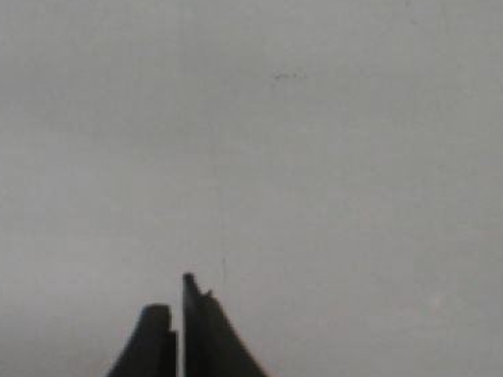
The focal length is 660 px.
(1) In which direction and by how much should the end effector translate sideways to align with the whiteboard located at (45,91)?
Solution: 2.2in to the left
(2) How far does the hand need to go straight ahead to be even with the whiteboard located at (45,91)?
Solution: approximately 6.9in
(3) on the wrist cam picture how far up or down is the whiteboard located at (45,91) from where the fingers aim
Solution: 0.2in up
